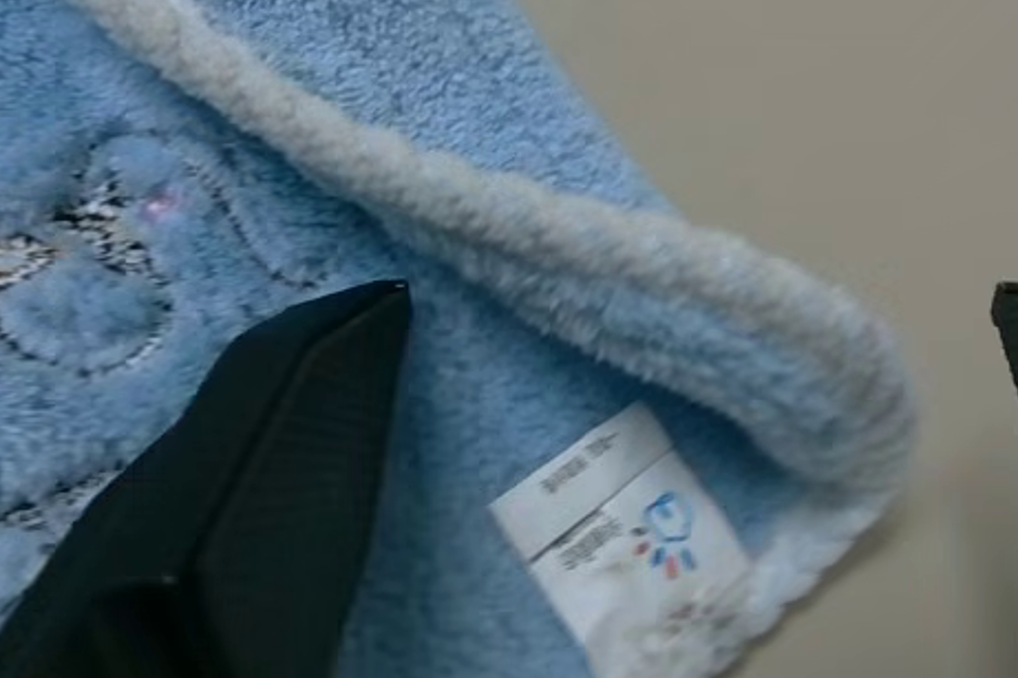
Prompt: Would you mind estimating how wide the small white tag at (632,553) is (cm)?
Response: Approximately 2.2 cm.

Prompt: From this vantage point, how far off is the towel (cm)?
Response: I'd estimate 9.7 cm.

